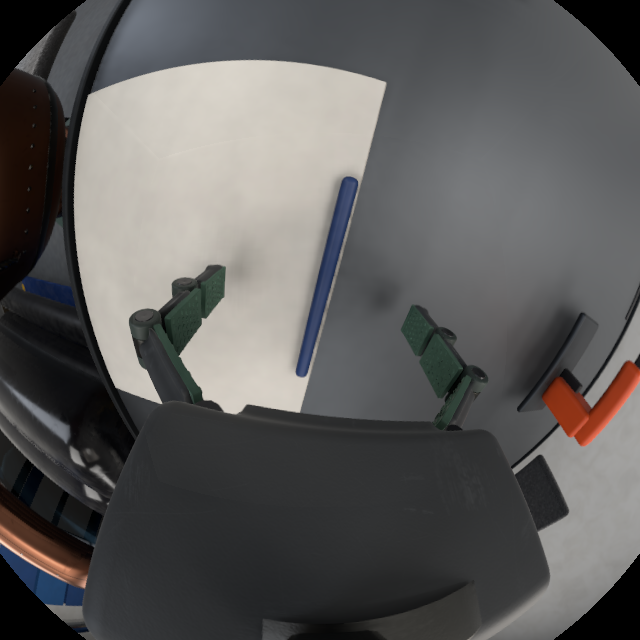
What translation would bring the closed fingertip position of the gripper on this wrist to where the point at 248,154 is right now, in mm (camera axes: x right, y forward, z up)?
(-50, -36, 101)

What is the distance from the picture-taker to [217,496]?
0.028 m

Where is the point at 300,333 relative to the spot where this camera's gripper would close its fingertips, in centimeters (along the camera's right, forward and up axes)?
(-1.7, 4.0, -2.7)

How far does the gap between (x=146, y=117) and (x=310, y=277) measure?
201mm

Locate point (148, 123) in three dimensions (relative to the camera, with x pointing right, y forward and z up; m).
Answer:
(-0.137, 0.108, 0.156)

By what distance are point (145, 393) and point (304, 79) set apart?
1.259ft

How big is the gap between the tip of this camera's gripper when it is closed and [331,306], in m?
0.032

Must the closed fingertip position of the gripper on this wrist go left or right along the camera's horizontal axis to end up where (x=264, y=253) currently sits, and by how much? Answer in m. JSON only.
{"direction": "left", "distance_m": 0.042}

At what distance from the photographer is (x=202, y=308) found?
0.437ft

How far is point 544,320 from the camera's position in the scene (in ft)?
0.702

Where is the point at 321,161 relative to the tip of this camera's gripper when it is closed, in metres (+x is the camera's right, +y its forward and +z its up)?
(0.001, -0.031, 0.094)

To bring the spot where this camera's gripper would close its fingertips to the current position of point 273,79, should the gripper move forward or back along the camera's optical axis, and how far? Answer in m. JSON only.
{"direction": "back", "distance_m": 0.066}

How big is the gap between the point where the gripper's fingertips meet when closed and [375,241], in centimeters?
6.2

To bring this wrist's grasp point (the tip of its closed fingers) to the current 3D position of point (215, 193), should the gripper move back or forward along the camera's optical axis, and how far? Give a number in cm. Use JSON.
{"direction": "back", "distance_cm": 2.3}

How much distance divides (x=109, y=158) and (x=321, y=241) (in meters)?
0.211

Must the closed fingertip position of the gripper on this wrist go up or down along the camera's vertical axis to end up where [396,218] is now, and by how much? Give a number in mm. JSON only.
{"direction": "up", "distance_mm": 62}

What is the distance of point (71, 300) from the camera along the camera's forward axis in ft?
3.031

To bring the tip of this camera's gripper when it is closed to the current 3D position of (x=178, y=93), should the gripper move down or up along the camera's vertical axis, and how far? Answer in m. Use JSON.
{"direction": "up", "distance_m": 0.158}

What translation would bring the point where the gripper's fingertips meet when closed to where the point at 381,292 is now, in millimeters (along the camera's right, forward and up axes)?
(52, 24, 8)

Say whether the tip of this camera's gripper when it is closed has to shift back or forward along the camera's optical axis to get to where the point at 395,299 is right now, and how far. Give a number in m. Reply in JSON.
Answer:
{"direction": "forward", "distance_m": 0.028}
